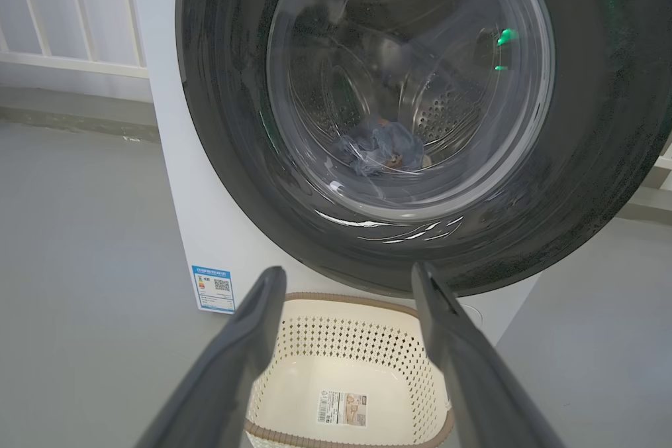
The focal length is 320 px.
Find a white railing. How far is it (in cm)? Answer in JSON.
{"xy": [104, 69], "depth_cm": 108.8}
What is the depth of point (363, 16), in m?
0.363
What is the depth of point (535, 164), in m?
0.351
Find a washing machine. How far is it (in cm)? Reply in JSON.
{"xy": [404, 90], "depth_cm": 40.3}
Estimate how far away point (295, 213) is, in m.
0.432
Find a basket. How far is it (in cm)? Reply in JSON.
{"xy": [349, 360], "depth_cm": 57.3}
